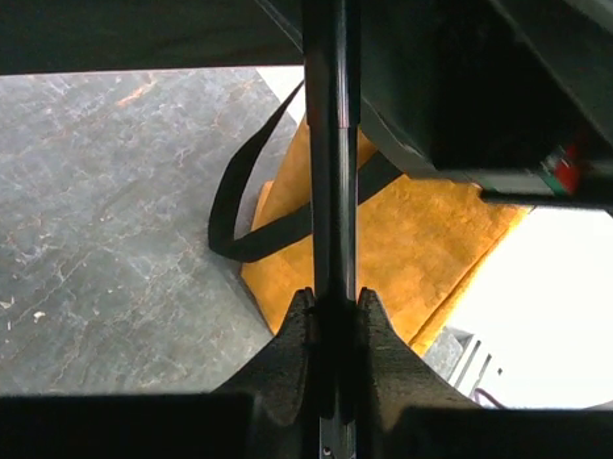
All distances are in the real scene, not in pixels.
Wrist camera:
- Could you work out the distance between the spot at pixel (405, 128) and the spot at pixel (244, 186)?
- About 49.0 centimetres apart.
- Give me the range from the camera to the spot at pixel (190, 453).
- That's 3.2 centimetres.
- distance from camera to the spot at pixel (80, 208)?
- 51.5 centimetres.
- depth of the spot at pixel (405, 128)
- 13.4 centimetres or so.
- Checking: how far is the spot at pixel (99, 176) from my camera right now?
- It's roughly 54.7 centimetres from the lens.
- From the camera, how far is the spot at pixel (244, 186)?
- Roughly 61.3 centimetres from the viewpoint.
